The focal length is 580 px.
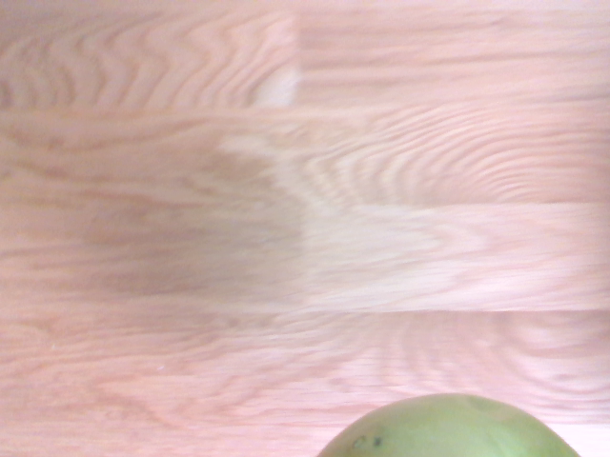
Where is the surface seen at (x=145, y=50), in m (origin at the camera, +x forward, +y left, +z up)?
(0.270, 0.074, 0.080)

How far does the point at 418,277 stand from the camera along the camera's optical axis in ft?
0.863

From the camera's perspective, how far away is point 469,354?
0.261m

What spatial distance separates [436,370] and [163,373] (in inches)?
4.82

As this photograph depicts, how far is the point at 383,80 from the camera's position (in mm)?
269

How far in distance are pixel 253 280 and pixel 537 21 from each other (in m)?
0.178

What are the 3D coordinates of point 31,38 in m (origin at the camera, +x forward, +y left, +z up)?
(0.270, 0.127, 0.086)

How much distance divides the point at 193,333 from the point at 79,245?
65 millimetres

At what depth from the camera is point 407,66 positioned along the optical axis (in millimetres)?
269

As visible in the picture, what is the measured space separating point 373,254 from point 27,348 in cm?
16.1

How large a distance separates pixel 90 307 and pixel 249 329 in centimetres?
7.2

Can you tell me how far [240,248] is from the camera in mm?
264

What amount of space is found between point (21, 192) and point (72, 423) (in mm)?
106

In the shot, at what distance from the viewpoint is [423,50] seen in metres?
0.270

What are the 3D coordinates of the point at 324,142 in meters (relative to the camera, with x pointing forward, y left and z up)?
(0.267, -0.008, 0.037)

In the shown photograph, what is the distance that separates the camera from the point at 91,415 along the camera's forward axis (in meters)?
0.260

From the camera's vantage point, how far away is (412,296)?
26.3 cm

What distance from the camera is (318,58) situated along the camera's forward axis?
0.269 m
